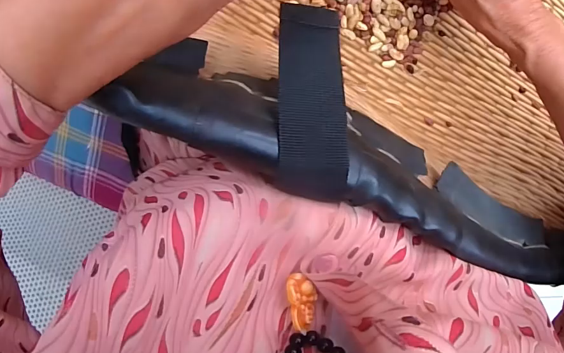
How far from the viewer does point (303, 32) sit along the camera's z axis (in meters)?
0.184

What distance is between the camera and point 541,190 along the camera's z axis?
29.9 cm

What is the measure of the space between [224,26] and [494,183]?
0.260 metres

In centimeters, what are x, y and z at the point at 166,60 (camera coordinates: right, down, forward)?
(-5.5, -5.1, 17.3)

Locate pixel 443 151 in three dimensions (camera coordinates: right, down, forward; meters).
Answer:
(0.136, -0.018, 0.313)

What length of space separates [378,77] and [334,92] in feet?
0.449

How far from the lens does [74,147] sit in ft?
1.630

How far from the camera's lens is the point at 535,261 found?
0.225 metres

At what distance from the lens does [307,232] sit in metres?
0.193

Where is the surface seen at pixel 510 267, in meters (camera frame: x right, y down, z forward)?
(0.144, 0.066, 0.220)

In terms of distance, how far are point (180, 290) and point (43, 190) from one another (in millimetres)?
526

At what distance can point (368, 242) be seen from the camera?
20.1cm

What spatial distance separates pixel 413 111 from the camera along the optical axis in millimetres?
312

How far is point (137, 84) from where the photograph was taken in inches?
6.14

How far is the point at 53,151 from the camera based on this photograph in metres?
0.490
